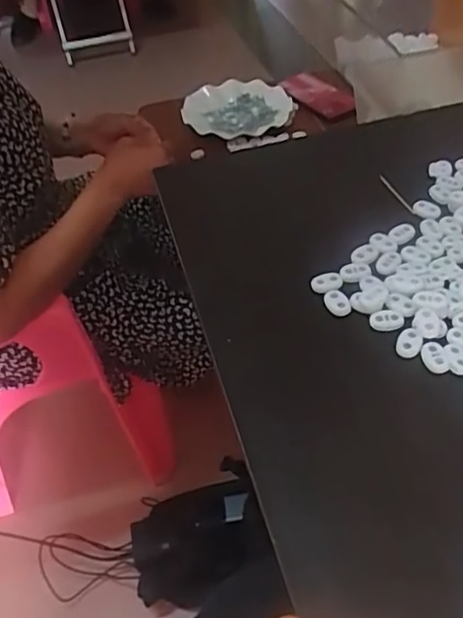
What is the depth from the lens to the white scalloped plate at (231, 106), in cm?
103.7
